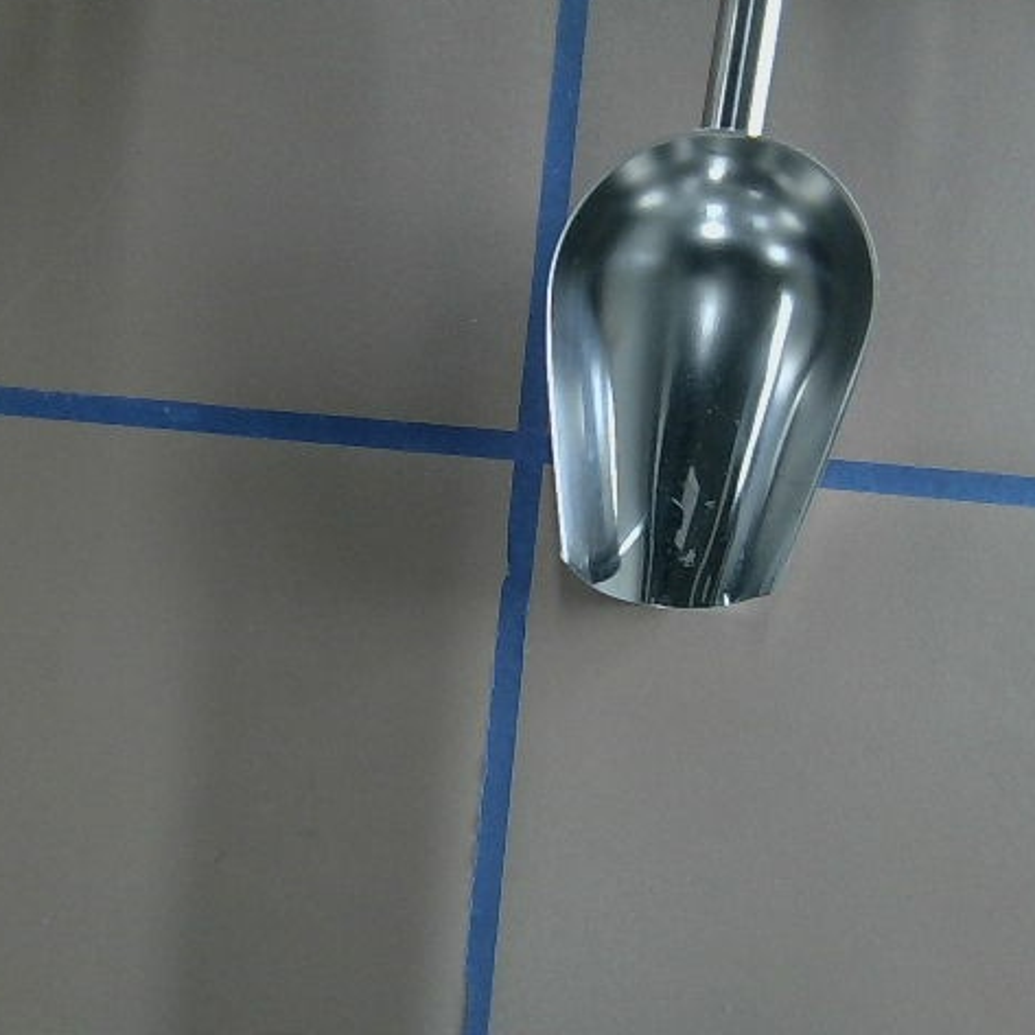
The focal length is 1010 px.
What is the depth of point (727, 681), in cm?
34.2
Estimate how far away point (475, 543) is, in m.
0.346
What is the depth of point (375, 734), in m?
0.347
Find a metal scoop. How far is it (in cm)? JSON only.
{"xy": [710, 377], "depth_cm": 31.2}
